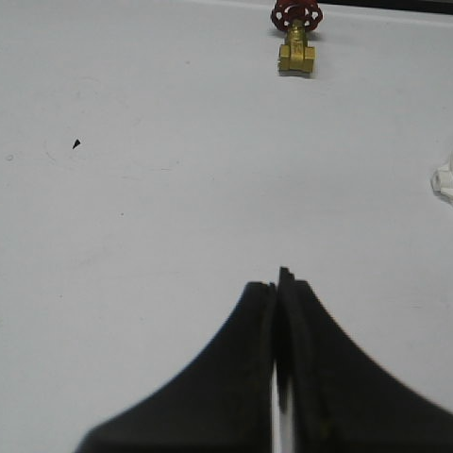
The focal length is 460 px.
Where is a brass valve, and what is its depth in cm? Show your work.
Pixel: (296, 56)
Edge pixels: (282, 44), (312, 46)
Size in pixels = sqrt((312 - 282)^2 + (46 - 44)^2) = 30 px
Real size: about 2.9 cm
Depth = focal length * real size / size in pixels = 460 * 2.9 / 30 = 44.5 cm
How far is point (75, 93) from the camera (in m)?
0.421
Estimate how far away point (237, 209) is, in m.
0.370
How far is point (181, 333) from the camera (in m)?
0.312
